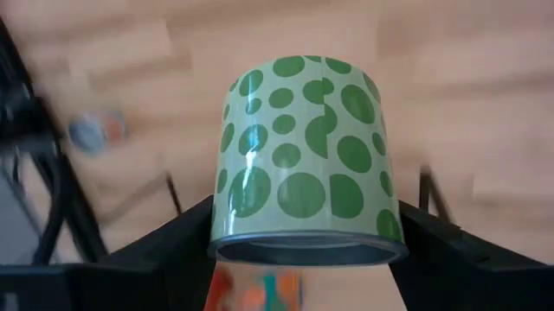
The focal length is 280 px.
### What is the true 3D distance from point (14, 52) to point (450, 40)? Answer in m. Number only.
0.683

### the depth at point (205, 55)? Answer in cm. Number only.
38.9

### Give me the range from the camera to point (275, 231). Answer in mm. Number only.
67

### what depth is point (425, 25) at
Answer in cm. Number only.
29.5

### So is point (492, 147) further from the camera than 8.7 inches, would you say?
yes

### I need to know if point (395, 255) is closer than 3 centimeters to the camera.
no

